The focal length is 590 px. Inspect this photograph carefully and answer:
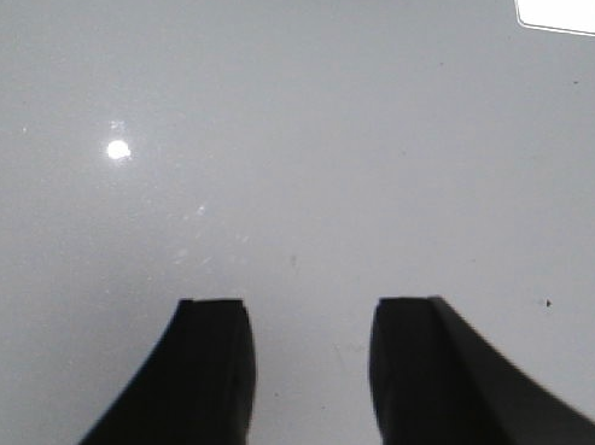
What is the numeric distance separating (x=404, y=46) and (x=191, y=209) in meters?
0.199

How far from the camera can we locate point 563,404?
7.9 cm

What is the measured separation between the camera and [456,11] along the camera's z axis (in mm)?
447

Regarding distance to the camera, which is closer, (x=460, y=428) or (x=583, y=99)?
(x=460, y=428)

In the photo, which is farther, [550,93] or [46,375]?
[550,93]

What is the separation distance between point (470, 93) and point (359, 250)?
0.149m

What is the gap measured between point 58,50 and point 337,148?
20.0 centimetres

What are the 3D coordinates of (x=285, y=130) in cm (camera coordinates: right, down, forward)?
(-0.8, -6.0, 38.6)

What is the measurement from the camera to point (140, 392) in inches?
3.41

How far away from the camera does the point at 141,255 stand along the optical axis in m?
0.342

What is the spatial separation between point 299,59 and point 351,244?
0.470 feet

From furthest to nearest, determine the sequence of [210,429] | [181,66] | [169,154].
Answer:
[181,66], [169,154], [210,429]

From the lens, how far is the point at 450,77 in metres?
0.418

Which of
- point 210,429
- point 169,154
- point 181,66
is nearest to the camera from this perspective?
point 210,429

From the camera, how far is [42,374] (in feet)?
1.018

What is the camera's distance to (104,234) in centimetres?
34.5

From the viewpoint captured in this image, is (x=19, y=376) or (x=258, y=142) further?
(x=258, y=142)

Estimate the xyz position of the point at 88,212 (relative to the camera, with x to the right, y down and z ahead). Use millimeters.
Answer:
(-122, -6, 350)

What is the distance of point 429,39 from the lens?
43.2cm

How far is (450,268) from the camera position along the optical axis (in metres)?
0.355

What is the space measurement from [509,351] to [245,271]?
0.505 feet

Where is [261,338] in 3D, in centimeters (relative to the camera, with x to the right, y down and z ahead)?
(-2.0, 6.3, 32.8)
